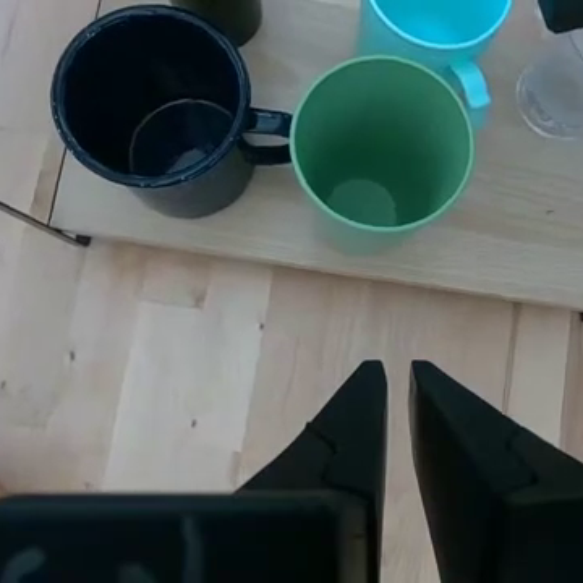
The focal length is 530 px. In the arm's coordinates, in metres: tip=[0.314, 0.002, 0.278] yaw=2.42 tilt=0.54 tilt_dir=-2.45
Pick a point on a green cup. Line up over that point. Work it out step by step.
Green cup: pixel (381, 136)
Where the gripper would land: (329, 392)
Error right in the picture: about 0.024 m
Error up in the picture: about 0.149 m
Picture right, in the arm's axes = (cos(yaw), sin(yaw)) = (cos(2.42), sin(2.42)) = (-0.751, 0.661)
Picture up, in the arm's axes = (-sin(yaw), cos(yaw)) = (-0.661, -0.751)
Move = error right * picture right + error up * picture up = 0.024 * (-0.751, 0.661) + 0.149 * (-0.661, -0.751) = (-0.117, -0.096) m
Target = tip + move = (0.314, 0.002) + (-0.117, -0.096) = (0.197, -0.094) m
Distance to move = sqrt((-0.117)^2 + (-0.096)^2) = 0.151 m
Lined up to begin with (within 0.02 m)? 0.151 >= 0.02, so no
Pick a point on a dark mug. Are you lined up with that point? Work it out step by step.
Dark mug: pixel (154, 114)
Where the gripper would land: (329, 392)
Error right in the picture: about -0.124 m
Error up in the picture: about 0.186 m
Picture right, in the arm's axes = (cos(yaw), sin(yaw)) = (cos(2.42), sin(2.42)) = (-0.751, 0.661)
Picture up, in the arm's axes = (-sin(yaw), cos(yaw)) = (-0.661, -0.751)
Move = error right * picture right + error up * picture up = -0.124 * (-0.751, 0.661) + 0.186 * (-0.661, -0.751) = (-0.030, -0.222) m
Target = tip + move = (0.314, 0.002) + (-0.030, -0.222) = (0.284, -0.220) m
Distance to move = sqrt((-0.030)^2 + (-0.222)^2) = 0.224 m
Lined up (within 0.02 m)? 0.224 >= 0.02, so no
